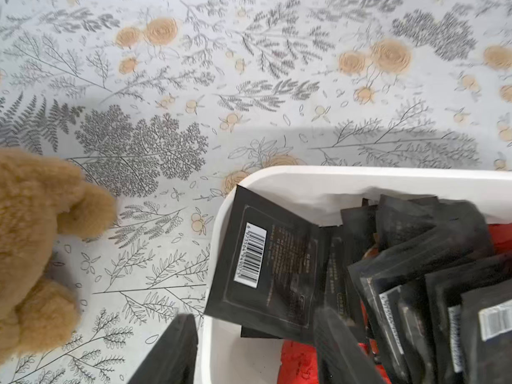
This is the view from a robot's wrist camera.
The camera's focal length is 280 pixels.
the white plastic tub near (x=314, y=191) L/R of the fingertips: Right.
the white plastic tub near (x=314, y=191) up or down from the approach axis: Down.
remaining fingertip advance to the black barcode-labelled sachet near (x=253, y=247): 8 centimetres.
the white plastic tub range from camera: 22 centimetres.
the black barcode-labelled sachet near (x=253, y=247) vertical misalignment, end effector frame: 4 centimetres down.
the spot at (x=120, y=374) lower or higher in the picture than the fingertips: Lower.
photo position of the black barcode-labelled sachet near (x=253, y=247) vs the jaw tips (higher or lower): Higher.
